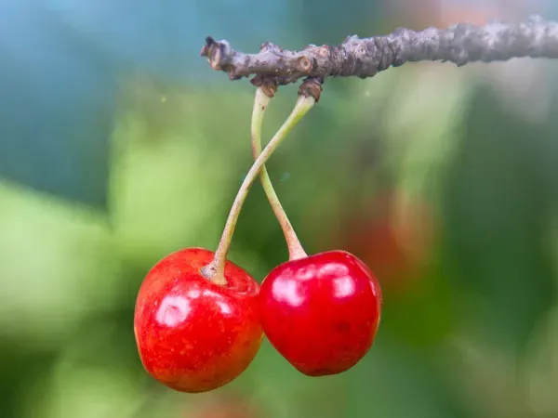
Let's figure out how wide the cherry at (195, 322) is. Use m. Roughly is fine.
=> 0.02 m
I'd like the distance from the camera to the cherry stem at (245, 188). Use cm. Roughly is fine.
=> 15 cm
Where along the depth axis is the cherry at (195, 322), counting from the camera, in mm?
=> 148 mm
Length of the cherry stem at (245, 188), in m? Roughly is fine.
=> 0.03 m
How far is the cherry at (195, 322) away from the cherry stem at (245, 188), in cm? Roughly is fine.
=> 2 cm
